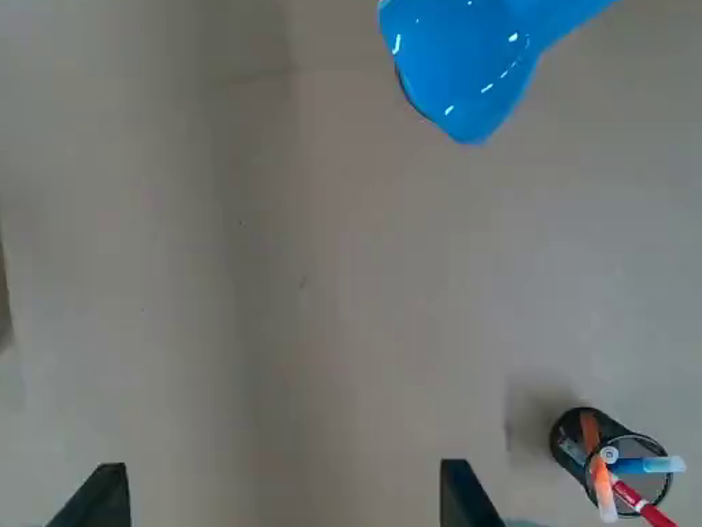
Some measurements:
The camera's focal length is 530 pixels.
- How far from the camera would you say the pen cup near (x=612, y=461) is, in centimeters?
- 54 centimeters.
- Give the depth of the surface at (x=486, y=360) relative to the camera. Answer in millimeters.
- 634 millimeters.
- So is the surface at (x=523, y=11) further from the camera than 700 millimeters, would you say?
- No.
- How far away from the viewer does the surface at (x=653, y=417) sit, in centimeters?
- 65 centimeters.
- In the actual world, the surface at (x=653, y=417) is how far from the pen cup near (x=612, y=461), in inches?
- 6 inches.
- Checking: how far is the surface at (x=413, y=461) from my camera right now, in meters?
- 0.64 meters.
